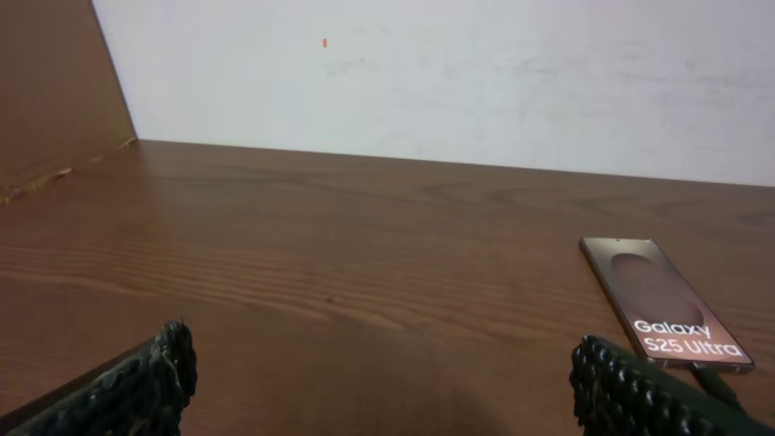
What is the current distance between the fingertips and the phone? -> Roughly 318 mm.
